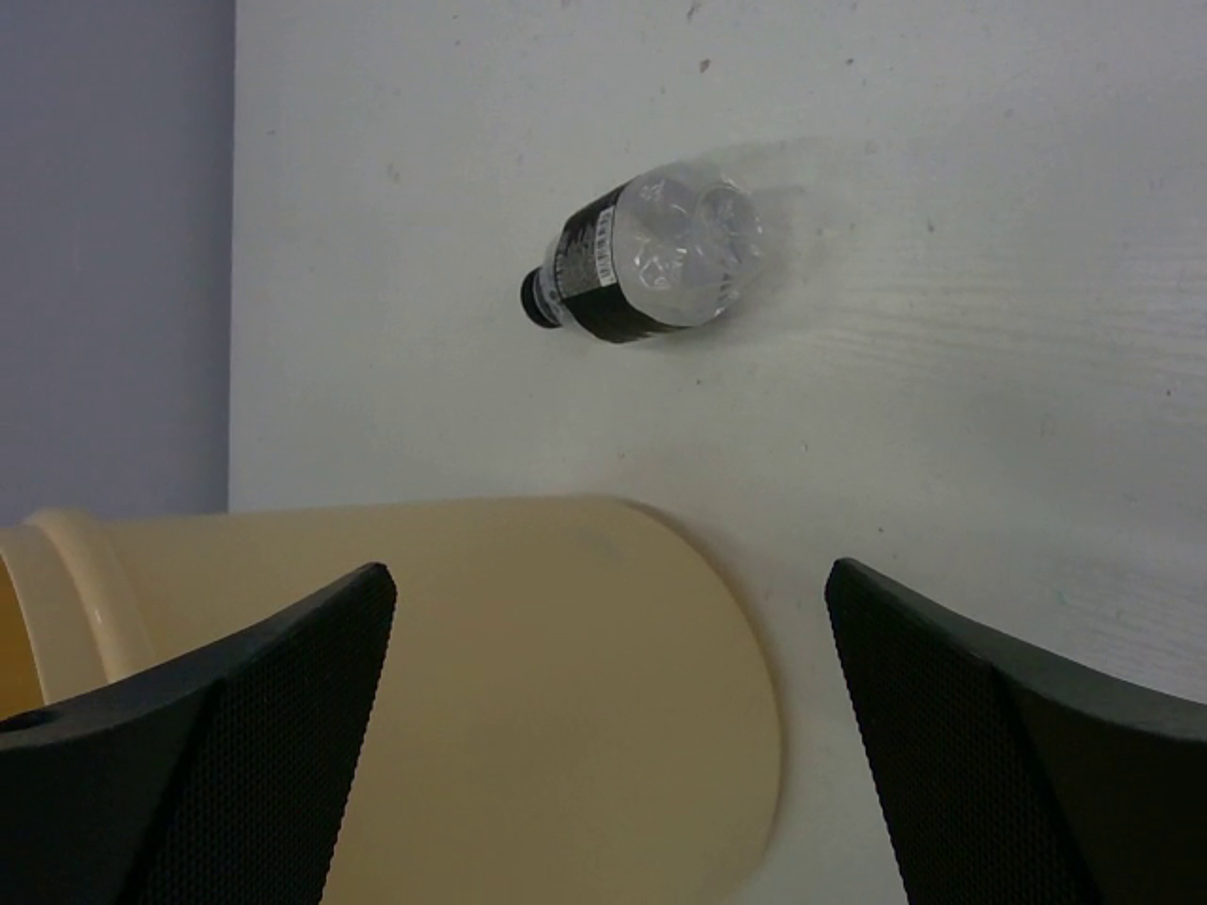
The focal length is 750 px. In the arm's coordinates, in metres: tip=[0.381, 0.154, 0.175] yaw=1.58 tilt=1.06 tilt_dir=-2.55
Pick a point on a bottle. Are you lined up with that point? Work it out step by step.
Bottle: at (661, 253)
Going straight down, the gripper lands at: (935, 496)
Error right in the image ≈ -0.077 m
Error up in the image ≈ 0.088 m
Image right, in the arm's axes = (cos(yaw), sin(yaw)) = (cos(1.58), sin(1.58)) = (-0.009, 1.000)
Image up, in the arm's axes = (-sin(yaw), cos(yaw)) = (-1.000, -0.009)
Move = error right * image right + error up * image up = -0.077 * (-0.009, 1.000) + 0.088 * (-1.000, -0.009) = (-0.087, -0.078) m
Target = tip + move = (0.381, 0.154) + (-0.087, -0.078) = (0.294, 0.076) m
Length of the move = sqrt((-0.087)^2 + (-0.078)^2) = 0.117 m
Lined up (within 0.02 m)? 0.117 >= 0.02, so no
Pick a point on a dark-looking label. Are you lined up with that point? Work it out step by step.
Dark-looking label: at (585, 268)
Going straight down, the gripper lands at: (935, 496)
Error right in the image ≈ -0.116 m
Error up in the image ≈ 0.087 m
Image right, in the arm's axes = (cos(yaw), sin(yaw)) = (cos(1.58), sin(1.58)) = (-0.009, 1.000)
Image up, in the arm's axes = (-sin(yaw), cos(yaw)) = (-1.000, -0.009)
Move = error right * image right + error up * image up = -0.116 * (-0.009, 1.000) + 0.087 * (-1.000, -0.009) = (-0.086, -0.117) m
Target = tip + move = (0.381, 0.154) + (-0.086, -0.117) = (0.295, 0.037) m
Length of the move = sqrt((-0.086)^2 + (-0.117)^2) = 0.145 m
Lined up (within 0.02 m)? 0.145 >= 0.02, so no
